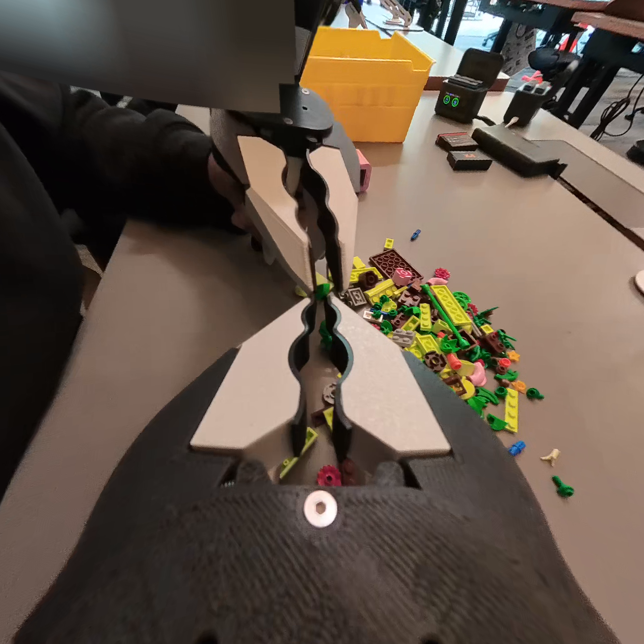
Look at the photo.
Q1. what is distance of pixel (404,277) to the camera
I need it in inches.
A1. 9.6 inches

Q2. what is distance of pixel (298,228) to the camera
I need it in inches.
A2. 5.5 inches

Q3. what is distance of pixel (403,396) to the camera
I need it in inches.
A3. 3.0 inches

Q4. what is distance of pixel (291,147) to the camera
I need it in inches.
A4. 7.1 inches

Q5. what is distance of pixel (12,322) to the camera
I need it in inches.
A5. 6.7 inches

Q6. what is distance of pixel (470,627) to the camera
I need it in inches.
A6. 1.5 inches

